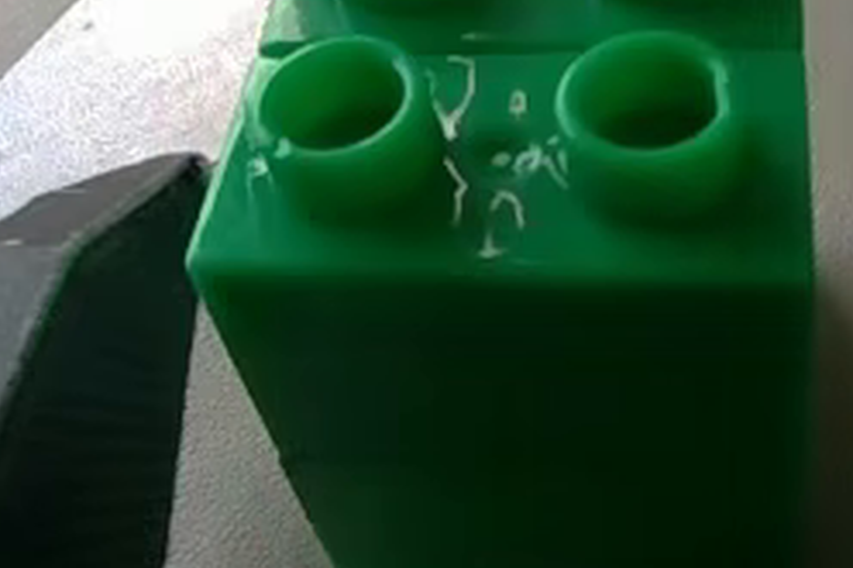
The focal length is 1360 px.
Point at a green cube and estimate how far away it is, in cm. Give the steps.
Pixel: (524, 263)
Opposite edges: (201, 223), (810, 223)
Apparent span = 810 − 201 = 609 px
Physical span ≈ 3.4 cm
Depth = focal length × physical span / apparent span = 1360 × 3.4 / 609 = 7.6 cm
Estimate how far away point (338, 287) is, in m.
0.076
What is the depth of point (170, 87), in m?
0.141
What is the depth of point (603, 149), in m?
0.073
